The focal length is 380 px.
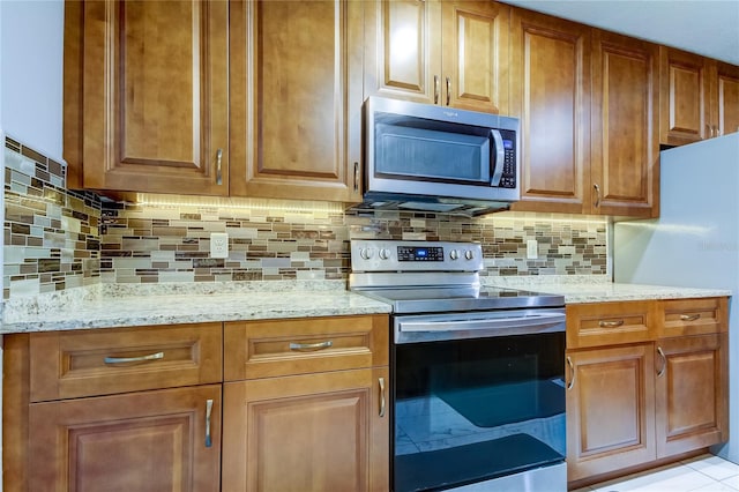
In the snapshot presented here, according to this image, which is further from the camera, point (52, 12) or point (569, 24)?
point (569, 24)

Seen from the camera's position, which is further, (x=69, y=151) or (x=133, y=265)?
(x=133, y=265)

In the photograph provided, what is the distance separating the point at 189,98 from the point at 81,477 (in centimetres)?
122

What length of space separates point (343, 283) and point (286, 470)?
0.86 m

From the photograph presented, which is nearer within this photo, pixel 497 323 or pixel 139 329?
pixel 139 329

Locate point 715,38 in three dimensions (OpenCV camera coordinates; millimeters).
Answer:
(1864, -1117, 2062)

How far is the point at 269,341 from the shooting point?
3.90 feet

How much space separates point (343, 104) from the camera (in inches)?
61.6

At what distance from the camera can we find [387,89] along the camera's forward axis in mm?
1625

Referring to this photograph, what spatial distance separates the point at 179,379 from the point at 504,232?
175cm

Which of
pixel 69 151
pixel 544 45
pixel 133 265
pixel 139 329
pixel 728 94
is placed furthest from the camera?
pixel 728 94

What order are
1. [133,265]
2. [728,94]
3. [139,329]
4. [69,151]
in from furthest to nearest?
[728,94], [133,265], [69,151], [139,329]

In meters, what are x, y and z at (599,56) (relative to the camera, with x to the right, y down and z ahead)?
(1.21, -1.00, 2.01)

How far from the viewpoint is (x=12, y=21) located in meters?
1.03

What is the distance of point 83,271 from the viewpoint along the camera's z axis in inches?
55.4

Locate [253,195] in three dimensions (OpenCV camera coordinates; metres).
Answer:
(-0.44, -0.19, 1.46)

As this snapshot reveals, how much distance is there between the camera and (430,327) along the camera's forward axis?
4.33ft

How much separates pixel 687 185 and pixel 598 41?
2.96ft

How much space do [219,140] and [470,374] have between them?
127 centimetres

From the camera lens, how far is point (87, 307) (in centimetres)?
124

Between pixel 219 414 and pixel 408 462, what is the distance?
0.66 meters

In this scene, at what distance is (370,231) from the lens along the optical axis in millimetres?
1910

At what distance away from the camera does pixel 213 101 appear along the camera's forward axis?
141 cm
